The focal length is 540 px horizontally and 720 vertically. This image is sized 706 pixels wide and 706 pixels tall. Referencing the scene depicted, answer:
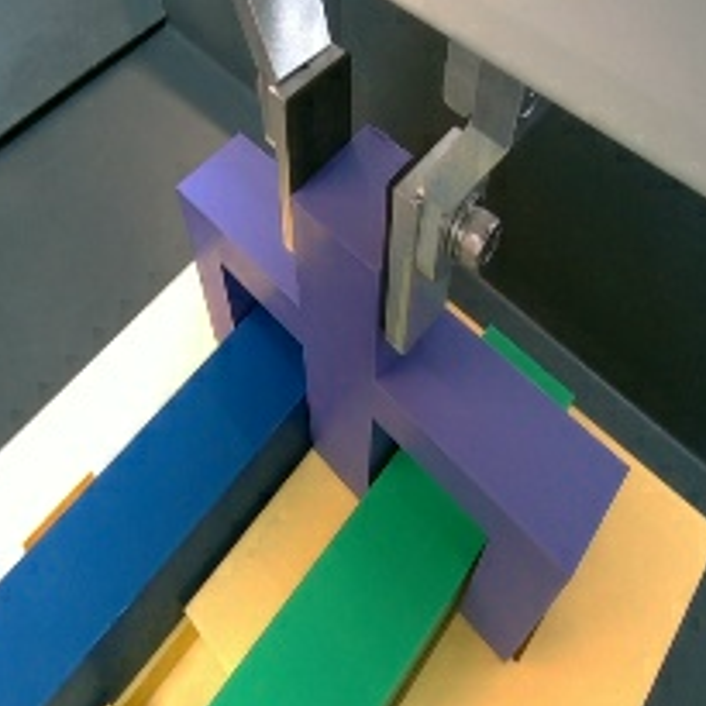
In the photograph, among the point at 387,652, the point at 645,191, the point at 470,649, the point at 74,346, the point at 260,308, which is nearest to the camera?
the point at 387,652

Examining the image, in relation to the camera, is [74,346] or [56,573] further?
[74,346]

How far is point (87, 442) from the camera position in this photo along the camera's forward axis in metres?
0.22

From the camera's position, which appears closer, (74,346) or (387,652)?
(387,652)

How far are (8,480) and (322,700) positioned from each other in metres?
0.15

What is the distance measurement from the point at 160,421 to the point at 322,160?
0.10 m

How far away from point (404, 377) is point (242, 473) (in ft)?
0.21

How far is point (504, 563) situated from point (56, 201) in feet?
1.14

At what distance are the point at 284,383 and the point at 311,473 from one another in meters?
0.03

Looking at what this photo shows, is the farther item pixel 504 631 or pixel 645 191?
pixel 645 191

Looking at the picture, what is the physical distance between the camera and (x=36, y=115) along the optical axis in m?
0.40

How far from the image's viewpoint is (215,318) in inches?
9.09

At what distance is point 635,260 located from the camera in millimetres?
253

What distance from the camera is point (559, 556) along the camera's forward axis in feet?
0.44

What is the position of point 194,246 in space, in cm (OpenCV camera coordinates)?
(-6.2, -3.1, 21.0)

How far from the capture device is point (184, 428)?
192mm

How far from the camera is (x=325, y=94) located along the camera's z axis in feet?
0.47

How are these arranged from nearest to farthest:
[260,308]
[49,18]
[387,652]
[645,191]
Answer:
1. [387,652]
2. [260,308]
3. [645,191]
4. [49,18]

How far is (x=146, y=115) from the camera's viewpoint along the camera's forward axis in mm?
398

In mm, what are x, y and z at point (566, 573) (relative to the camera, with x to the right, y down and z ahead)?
(53, 41, 133)

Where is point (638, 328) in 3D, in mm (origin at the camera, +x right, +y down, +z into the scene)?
(139, -9, 267)

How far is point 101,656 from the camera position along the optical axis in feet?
0.54

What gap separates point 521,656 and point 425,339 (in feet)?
0.30
